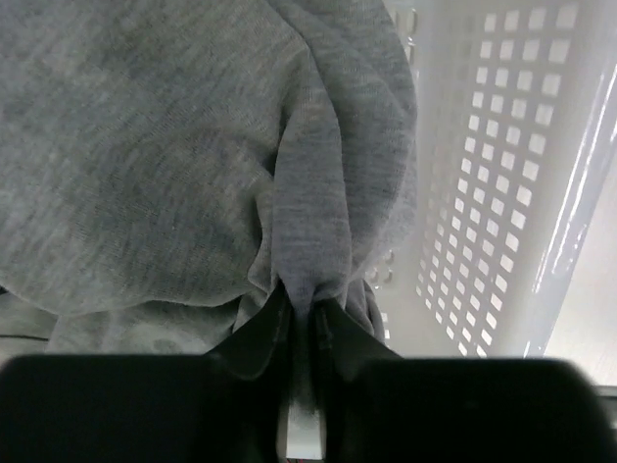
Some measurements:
How far back from the point at <101, 308> is the point at <398, 298> along the optical axis, in millimetres?

around 138 millimeters

Between the point at <481, 137> and the point at <232, 125>, which is nearer the lens?

the point at <232, 125>

The point at <603, 365> nearer to the lens than the point at <333, 240>? Write 1 for yes and 0 for no.

0

What distance separates the point at <232, 125> from the point at <603, 365>, in millimetres?

around 349 millimeters

Give me the range from the camera to the point at <198, 323>. In millimetres, please.

around 144 millimeters

how far the point at <333, 240> from the point at <481, 137>
In millimetres, please.

around 103 millimeters

